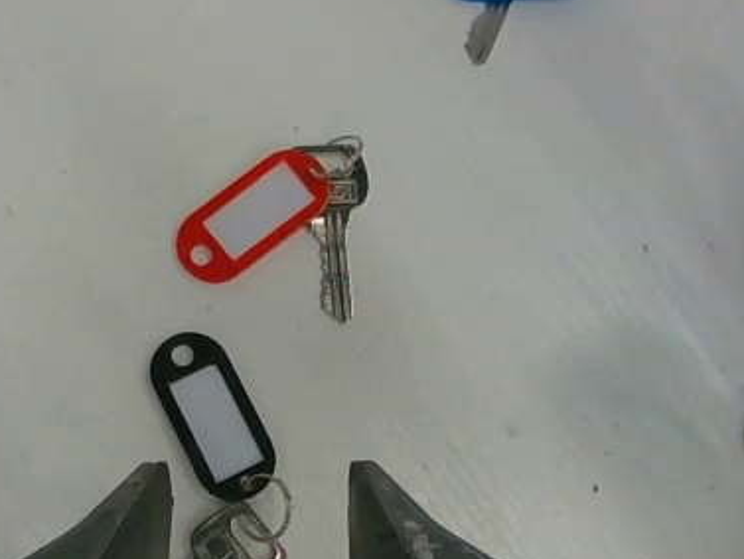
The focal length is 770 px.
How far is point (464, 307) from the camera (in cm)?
21.9
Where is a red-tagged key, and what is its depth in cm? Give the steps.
Location: (281, 192)
Edges: (186, 266), (321, 165)
Apparent size = √((321 - 186)² + (266 - 165)²) = 169 px
Actual size ≈ 4.8 cm
Depth = focal length × actual size / apparent size = 770 × 4.8 / 169 = 21.9 cm
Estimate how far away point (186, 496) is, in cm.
20.4
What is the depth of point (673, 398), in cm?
21.8
